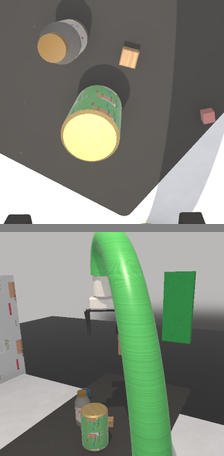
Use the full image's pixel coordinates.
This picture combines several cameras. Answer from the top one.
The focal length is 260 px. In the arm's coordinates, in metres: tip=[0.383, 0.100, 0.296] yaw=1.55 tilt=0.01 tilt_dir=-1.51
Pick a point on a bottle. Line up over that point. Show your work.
Bottle: at (62, 41)
Going straight down, the gripper lands at: (121, 69)
Error right in the image ≈ -0.058 m
Error up in the image ≈ 0.055 m
Image right, in the arm's axes = (cos(yaw), sin(yaw)) = (cos(1.55), sin(1.55)) = (0.021, 1.000)
Image up, in the arm's axes = (-sin(yaw), cos(yaw)) = (-1.000, 0.021)
Move = error right × image right + error up × image up = -0.058 × (0.021, 1.000) + 0.055 × (-1.000, 0.021) = (-0.056, -0.057) m
Target = tip + move = (0.383, 0.100) + (-0.056, -0.057) = (0.327, 0.043) m
Length of the move = √((-0.056)² + (-0.057)²) = 0.080 m
Already lined up (within 0.02 m)? 0.080 ≥ 0.02, so no
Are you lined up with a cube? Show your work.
Cube: at (129, 57)
Going straight down, the gripper lands at: (121, 69)
Error right in the image ≈ 0.012 m
Error up in the image ≈ 0.022 m
Image right, in the arm's axes = (cos(yaw), sin(yaw)) = (cos(1.55), sin(1.55)) = (0.021, 1.000)
Image up, in the arm's axes = (-sin(yaw), cos(yaw)) = (-1.000, 0.021)
Move = error right × image right + error up × image up = 0.012 × (0.021, 1.000) + 0.022 × (-1.000, 0.021) = (-0.022, 0.012) m
Target = tip + move = (0.383, 0.100) + (-0.022, 0.012) = (0.361, 0.112) m
Length of the move = √((-0.022)² + 0.012²) = 0.025 m
Lined up (within 0.02 m)? 0.025 ≥ 0.02, so no
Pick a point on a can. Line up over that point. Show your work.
Can: at (93, 124)
Going straight down, the gripper lands at: (121, 69)
Error right in the image ≈ -0.032 m
Error up in the image ≈ -0.041 m
Image right, in the arm's axes = (cos(yaw), sin(yaw)) = (cos(1.55), sin(1.55)) = (0.021, 1.000)
Image up, in the arm's axes = (-sin(yaw), cos(yaw)) = (-1.000, 0.021)
Move = error right × image right + error up × image up = -0.032 × (0.021, 1.000) + (-0.041) × (-1.000, 0.021) = (0.040, -0.033) m
Target = tip + move = (0.383, 0.100) + (0.040, -0.033) = (0.423, 0.067) m
Length of the move = √(0.040² + (-0.033)²) = 0.052 m
Already lined up (within 0.02 m)? 0.052 ≥ 0.02, so no
